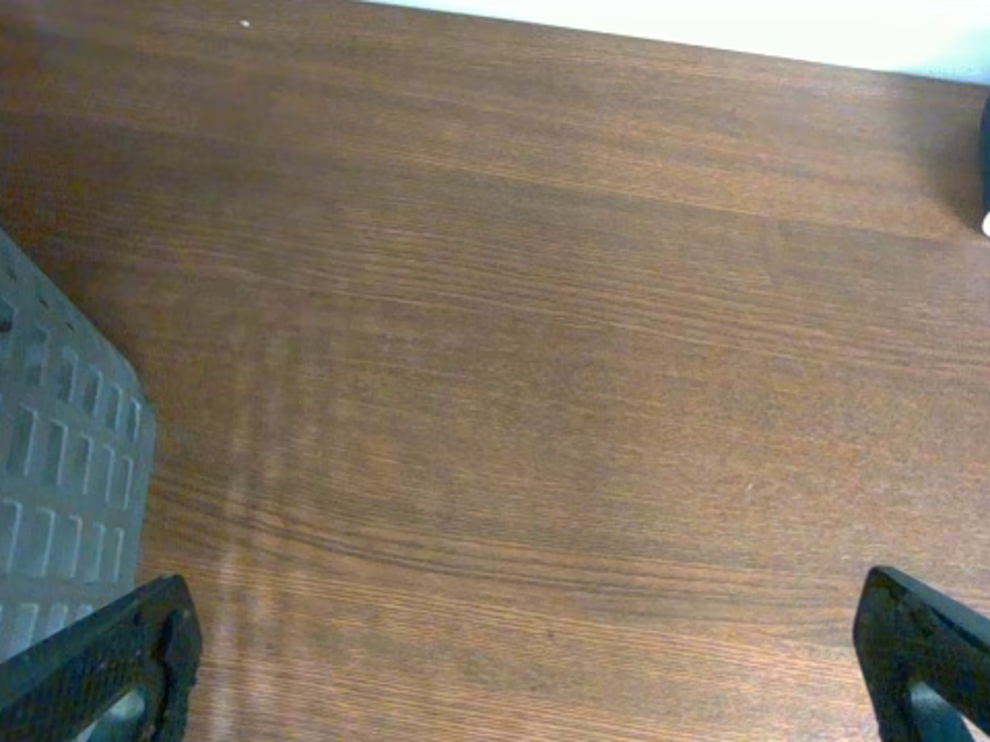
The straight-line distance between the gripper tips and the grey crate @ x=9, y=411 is 266 millimetres.
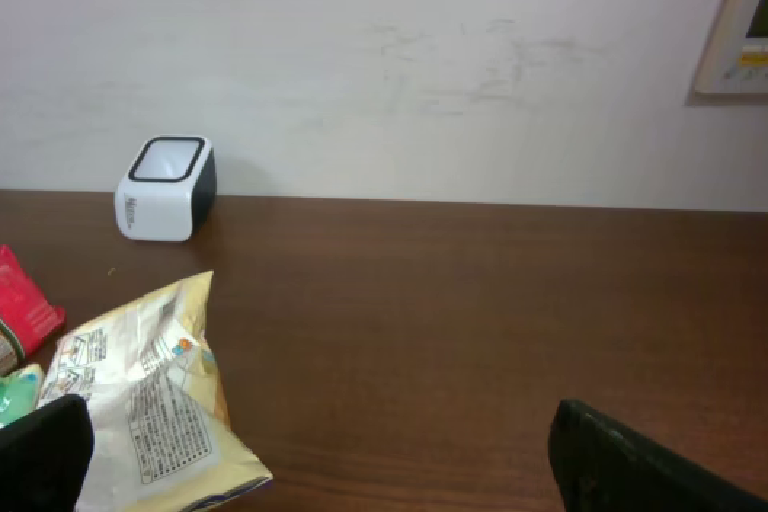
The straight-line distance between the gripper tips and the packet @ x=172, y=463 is 163 millimetres.
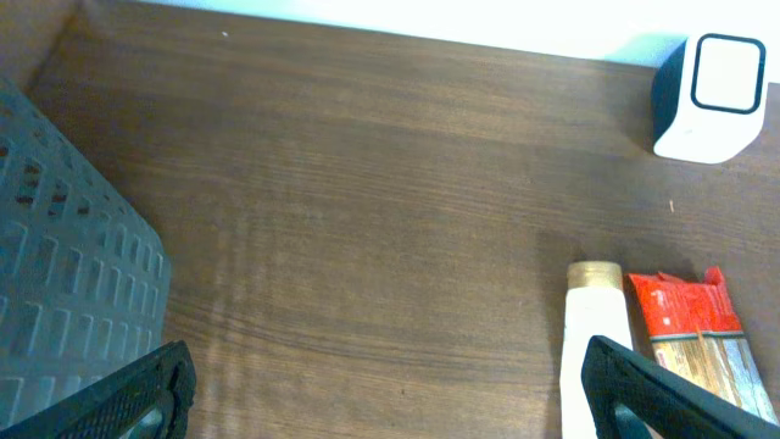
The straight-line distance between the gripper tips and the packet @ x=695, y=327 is 373 millimetres.
